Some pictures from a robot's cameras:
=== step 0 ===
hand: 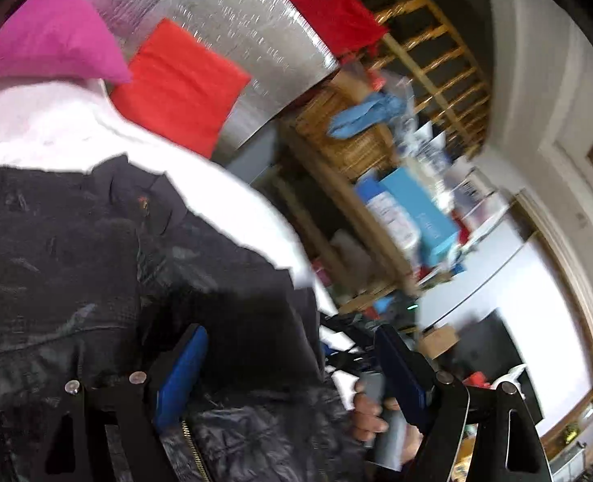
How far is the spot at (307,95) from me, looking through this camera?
About 91.0 centimetres.
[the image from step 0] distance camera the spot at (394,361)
About 8.4 centimetres.
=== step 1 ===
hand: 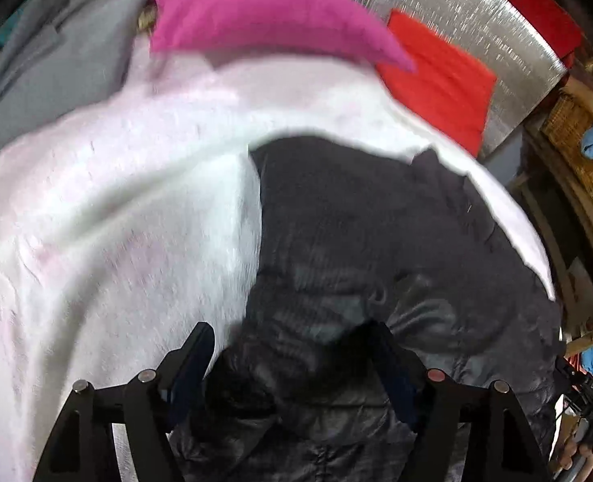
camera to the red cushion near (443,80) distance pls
About 49.5 centimetres.
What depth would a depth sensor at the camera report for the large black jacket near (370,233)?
About 14.1 centimetres.
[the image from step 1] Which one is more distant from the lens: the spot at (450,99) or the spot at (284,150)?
The spot at (450,99).
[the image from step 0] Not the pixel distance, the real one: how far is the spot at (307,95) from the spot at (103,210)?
About 93.7 centimetres.
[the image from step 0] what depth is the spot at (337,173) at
About 79.1 centimetres.
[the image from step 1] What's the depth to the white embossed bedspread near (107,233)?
About 13.1 centimetres.
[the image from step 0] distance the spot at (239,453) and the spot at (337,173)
About 77.7 centimetres.
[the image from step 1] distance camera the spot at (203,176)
About 18.2 centimetres.
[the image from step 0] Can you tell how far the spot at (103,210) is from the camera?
About 22.0 centimetres.
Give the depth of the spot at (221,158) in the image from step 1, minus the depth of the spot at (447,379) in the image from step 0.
13.6 centimetres.
